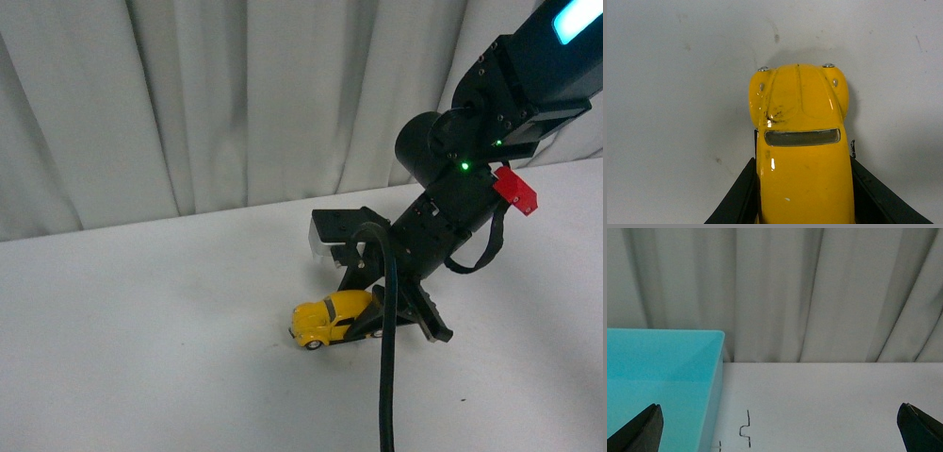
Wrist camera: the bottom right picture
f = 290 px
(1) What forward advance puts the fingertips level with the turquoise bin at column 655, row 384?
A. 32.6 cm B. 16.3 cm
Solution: A
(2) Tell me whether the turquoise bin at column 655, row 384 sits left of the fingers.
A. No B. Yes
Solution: B
